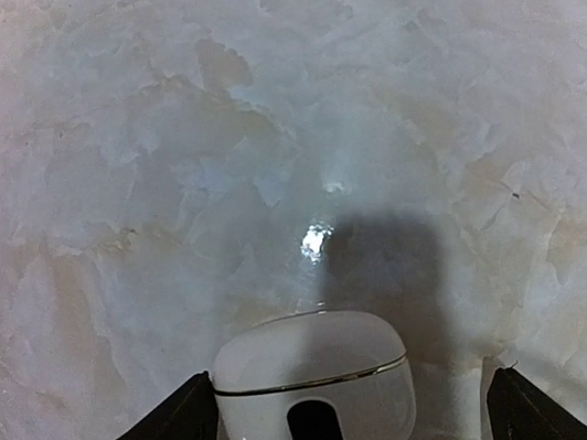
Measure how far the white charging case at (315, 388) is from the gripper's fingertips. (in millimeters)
17 millimeters
